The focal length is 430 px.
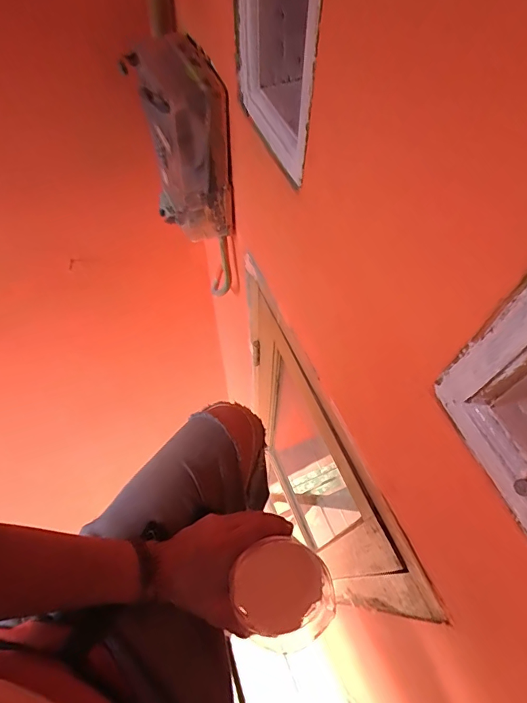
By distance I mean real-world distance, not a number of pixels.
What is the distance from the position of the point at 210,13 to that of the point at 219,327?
81.1cm

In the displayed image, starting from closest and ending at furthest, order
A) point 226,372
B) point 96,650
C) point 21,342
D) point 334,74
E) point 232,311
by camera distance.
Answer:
point 334,74, point 96,650, point 21,342, point 232,311, point 226,372

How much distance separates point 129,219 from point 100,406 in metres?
0.652

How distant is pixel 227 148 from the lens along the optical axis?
1.710 ft

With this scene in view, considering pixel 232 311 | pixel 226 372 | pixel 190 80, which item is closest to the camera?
pixel 190 80

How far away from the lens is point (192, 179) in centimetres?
55.7

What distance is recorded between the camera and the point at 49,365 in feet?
3.515

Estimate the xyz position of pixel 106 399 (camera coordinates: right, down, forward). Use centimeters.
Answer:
(-46.1, 14.2, 125.1)

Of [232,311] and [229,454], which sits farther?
[232,311]

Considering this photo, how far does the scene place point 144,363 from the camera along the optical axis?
125.5 centimetres

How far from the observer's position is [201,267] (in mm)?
1064

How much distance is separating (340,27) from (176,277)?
83.7 cm

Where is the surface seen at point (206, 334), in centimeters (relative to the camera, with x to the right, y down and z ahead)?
(-17.1, -5.0, 128.9)

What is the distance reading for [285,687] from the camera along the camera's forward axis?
0.635 metres

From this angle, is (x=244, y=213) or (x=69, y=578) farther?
(x=244, y=213)

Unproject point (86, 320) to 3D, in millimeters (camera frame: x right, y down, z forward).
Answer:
(-420, -75, 1013)

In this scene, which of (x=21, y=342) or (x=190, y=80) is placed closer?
(x=190, y=80)

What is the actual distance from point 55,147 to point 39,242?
294 millimetres

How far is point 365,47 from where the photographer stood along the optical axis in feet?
0.945

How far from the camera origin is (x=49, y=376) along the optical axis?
3.602 feet

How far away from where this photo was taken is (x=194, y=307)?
119.0 cm

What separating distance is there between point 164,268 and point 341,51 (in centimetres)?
78.3

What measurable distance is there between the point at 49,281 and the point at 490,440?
2.799 ft
